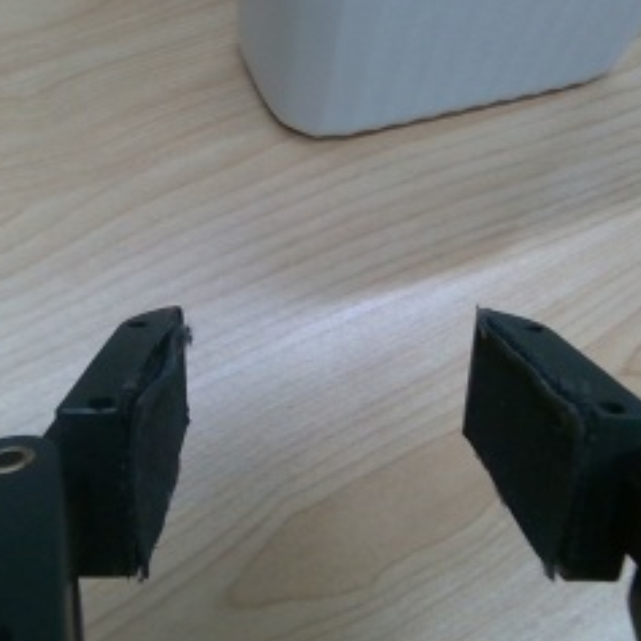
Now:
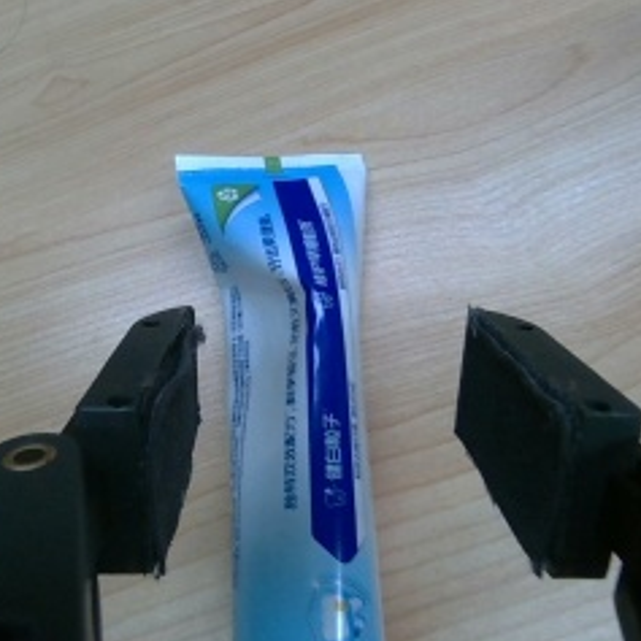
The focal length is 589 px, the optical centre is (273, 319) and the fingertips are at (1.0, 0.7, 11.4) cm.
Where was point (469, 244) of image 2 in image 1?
[0, 119]
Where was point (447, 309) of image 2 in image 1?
out of view
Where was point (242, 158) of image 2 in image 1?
out of view
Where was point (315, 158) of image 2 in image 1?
out of view
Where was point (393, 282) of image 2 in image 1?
out of view
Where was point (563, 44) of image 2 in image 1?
out of view
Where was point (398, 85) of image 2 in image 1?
out of view
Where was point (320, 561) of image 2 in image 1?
out of view
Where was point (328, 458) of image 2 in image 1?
out of view
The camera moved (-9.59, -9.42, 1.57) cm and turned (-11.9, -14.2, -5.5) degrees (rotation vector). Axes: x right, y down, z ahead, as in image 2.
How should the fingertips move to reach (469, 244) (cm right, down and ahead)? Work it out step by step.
In image 1: (0, 119)
Lens distortion: small
Without the rotation = (0, 119) rotated by (11.9, 14.2, 5.5) degrees = (171, -27)
Parallax in x = 171 − 469 = -298 px
Pixels from centre = 171 − 273 = -102 px
Depth = (focal length × move right − pixels from centre × move ahead) ÷ parallax = (589 × (-9.59) − (-102) × 1.57) ÷ (-298) = (-5648.51 − (-160.14)) ÷ (-298) = -5488.37 ÷ (-298) = 18.4 cm
Right of the camera = (x − centre x) × depth ÷ focal length = (469 − 273) × 18.4 ÷ 589 = 6.1 cm
Down from the camera = (y − centre y) × depth ÷ focal length = (244 − 319) × 18.4 ÷ 589 = -2.3 cm
From the fingertips = (right, down, depth) − fingertips = (6.1, -2.3, 18.4) − (1.0, 0.7, 11.4) = (5.1, -3.0, 7.0) cm
Between the fingers? no
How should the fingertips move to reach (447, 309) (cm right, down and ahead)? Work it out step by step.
In image 1: out of view, so can't triangulate
Estimated depth ≈ 17.7 cm
Right of the camera = (x − centre x) × depth ÷ focal length = (447 − 273) × 17.7 ÷ 589 = 5.2 cm
Down from the camera = (y − centre y) × depth ÷ focal length = (309 − 319) × 17.7 ÷ 589 = -0.3 cm
From the fingertips = (right, down, depth) − fingertips = (5.2, -0.3, 17.7) − (1.0, 0.7, 11.4) = (4.2, -1.0, 6.3) cm
Between the fingers? no
